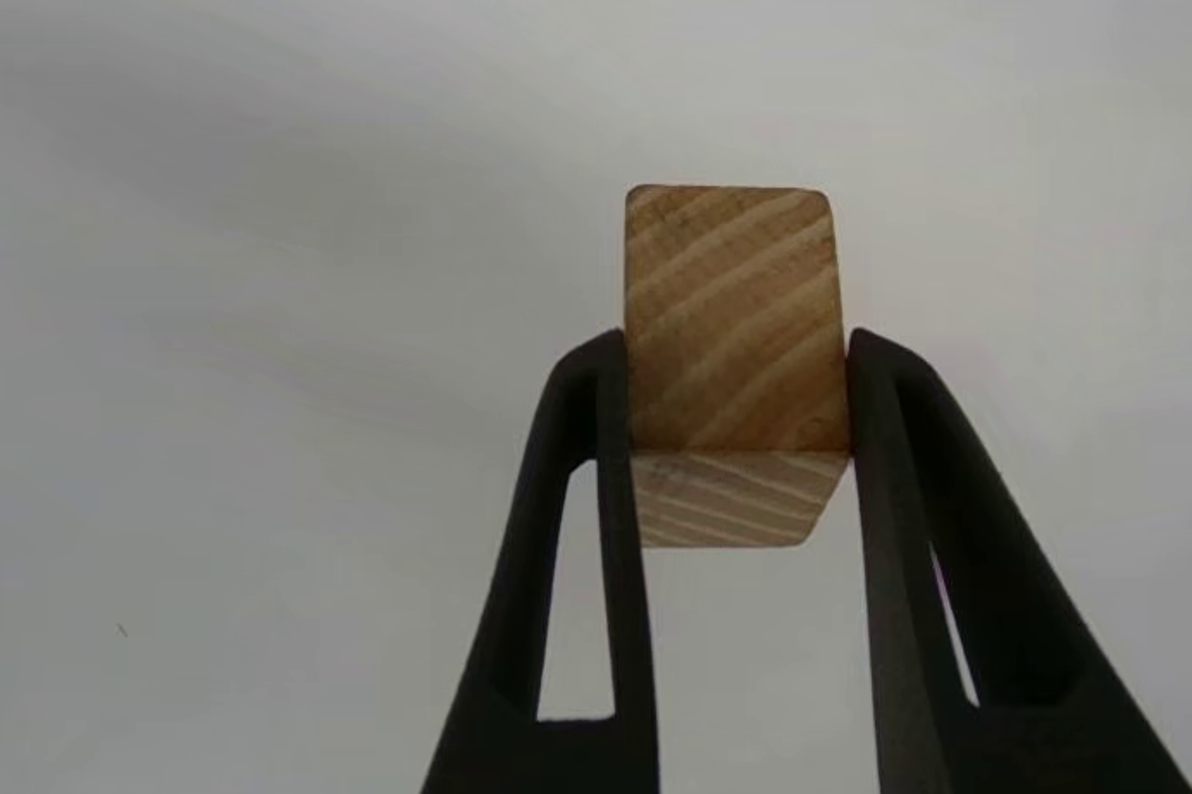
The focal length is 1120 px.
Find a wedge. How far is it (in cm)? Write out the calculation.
Pixel: (732, 328)
Endpoints: (629, 370), (844, 361)
Size in the image = sqrt((844 - 629)**2 + (370 - 361)**2) = 215 px
Real size ~ 2.4 cm
Depth = focal length * real size / size in the image = 1120 * 2.4 / 215 = 12.5 cm
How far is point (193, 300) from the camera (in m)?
0.266
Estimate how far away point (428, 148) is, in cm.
26.5
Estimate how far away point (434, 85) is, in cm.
26.1
